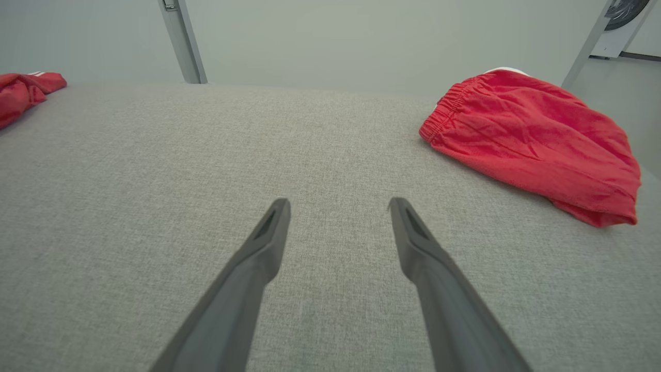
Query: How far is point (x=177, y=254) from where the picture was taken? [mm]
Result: around 161 millimeters
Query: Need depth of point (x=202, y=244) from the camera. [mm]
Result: around 166 millimeters
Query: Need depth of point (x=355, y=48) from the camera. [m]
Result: around 0.60 meters
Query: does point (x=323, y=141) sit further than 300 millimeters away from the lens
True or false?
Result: false
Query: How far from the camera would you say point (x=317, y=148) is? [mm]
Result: around 243 millimeters
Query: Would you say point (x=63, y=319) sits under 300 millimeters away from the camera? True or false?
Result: true
